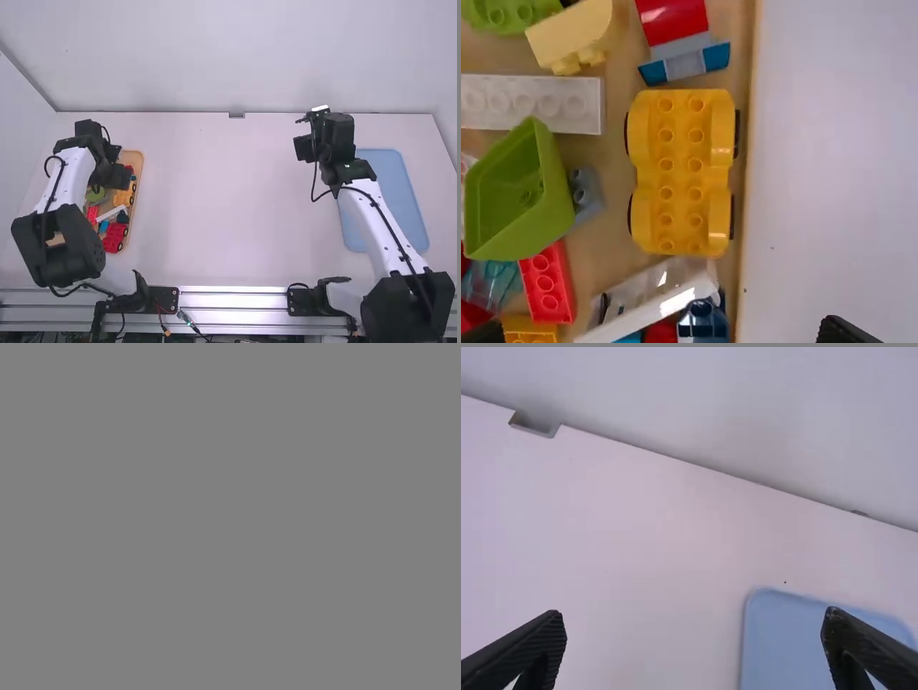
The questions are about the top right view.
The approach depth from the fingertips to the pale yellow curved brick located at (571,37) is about 12.0 centimetres.
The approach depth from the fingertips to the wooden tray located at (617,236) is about 13.3 centimetres.
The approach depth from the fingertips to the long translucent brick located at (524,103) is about 13.9 centimetres.
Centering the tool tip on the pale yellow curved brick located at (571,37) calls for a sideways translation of 4.4 centimetres to the left.
